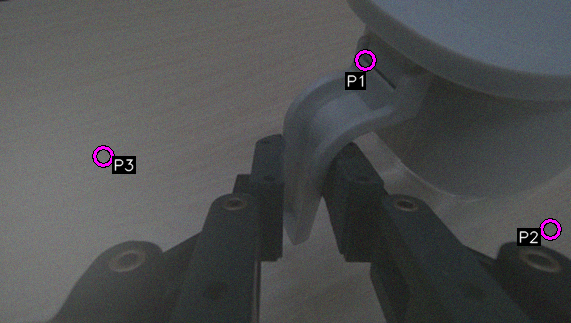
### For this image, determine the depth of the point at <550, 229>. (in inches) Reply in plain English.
Looks like 6.2 inches.

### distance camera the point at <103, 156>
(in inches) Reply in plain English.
7.4 inches from the camera.

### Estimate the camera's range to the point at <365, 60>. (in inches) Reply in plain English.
Depth: 3.6 inches.

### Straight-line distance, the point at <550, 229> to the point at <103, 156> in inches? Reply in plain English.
About 10.4 inches apart.

